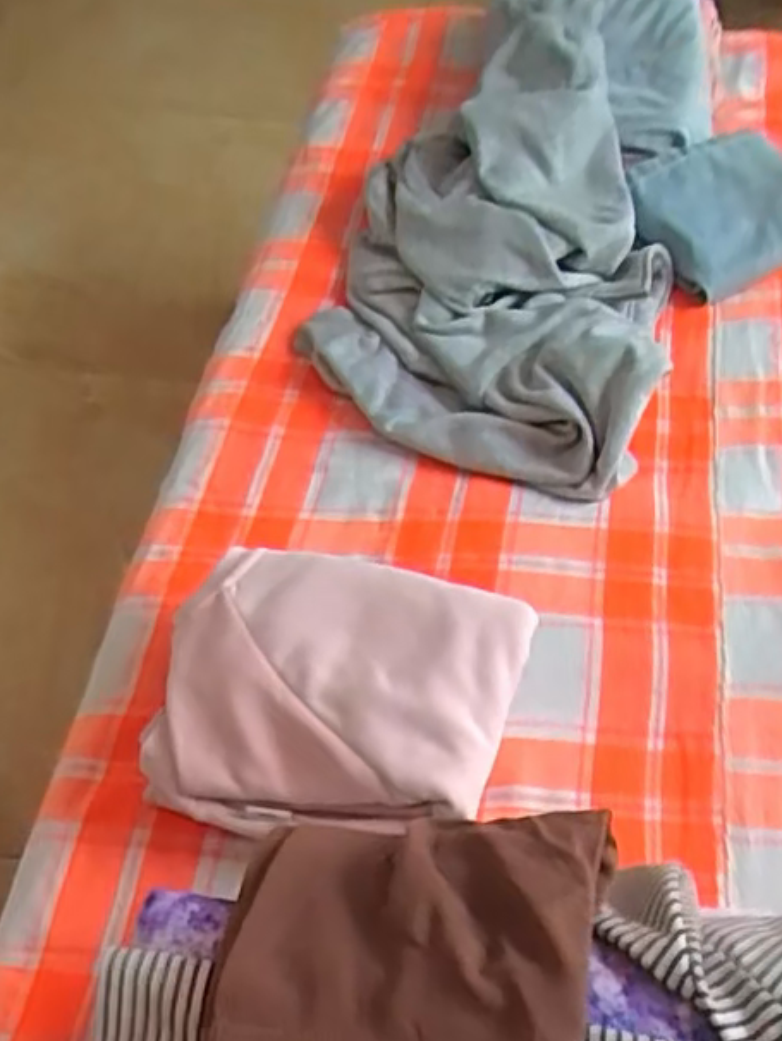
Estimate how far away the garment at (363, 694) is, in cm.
68.8
